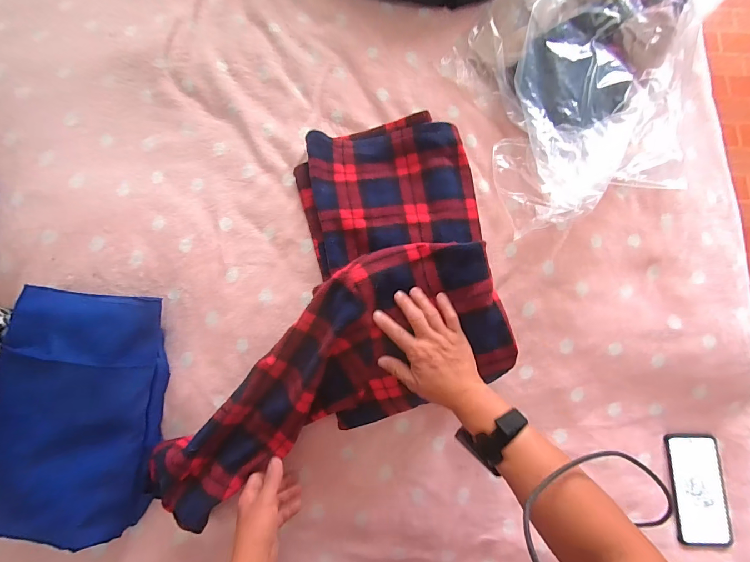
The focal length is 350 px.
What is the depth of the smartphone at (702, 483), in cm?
56.5
